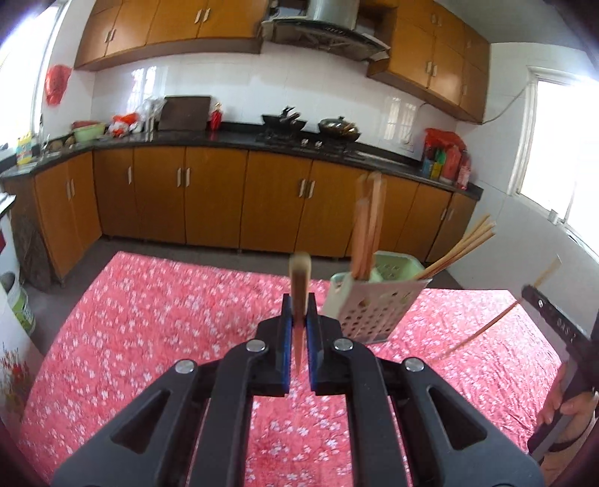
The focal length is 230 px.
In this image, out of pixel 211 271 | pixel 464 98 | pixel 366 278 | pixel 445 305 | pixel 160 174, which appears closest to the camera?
pixel 366 278

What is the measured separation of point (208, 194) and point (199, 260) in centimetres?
43.9

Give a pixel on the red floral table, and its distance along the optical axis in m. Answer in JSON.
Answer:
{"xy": [149, 318], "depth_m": 0.299}

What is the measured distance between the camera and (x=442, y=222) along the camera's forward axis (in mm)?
1658

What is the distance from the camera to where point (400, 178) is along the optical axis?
1.426 metres

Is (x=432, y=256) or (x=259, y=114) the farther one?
(x=432, y=256)

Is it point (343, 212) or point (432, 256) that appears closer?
point (343, 212)

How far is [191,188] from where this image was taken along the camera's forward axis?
1.285 m

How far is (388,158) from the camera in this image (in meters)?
1.909

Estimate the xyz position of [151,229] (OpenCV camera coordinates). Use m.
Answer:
(-1.038, -0.109, 1.380)

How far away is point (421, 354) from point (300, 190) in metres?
1.206

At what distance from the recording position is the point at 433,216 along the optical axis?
1.615 m

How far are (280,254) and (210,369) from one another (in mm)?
1591

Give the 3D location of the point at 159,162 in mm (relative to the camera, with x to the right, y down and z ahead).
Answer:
(-854, -501, 1162)

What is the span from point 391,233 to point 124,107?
8.372ft

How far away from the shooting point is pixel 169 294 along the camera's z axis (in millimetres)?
353

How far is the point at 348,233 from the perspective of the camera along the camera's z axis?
1.610 meters

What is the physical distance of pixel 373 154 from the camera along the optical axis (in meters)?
1.881

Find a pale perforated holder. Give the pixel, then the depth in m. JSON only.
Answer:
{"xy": [368, 311], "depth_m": 0.296}
